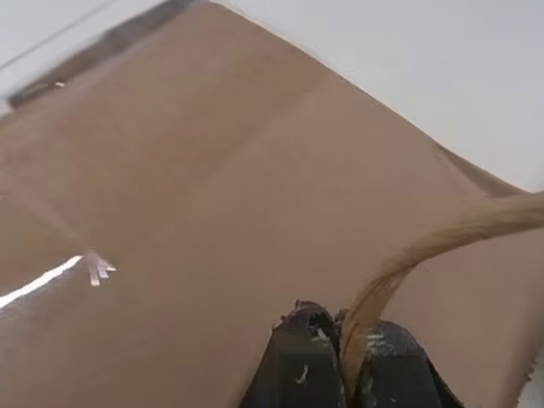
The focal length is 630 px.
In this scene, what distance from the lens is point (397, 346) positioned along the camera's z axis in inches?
3.02

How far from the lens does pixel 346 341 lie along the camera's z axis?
0.259 feet

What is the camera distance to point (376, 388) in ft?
0.226

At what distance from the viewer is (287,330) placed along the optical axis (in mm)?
80
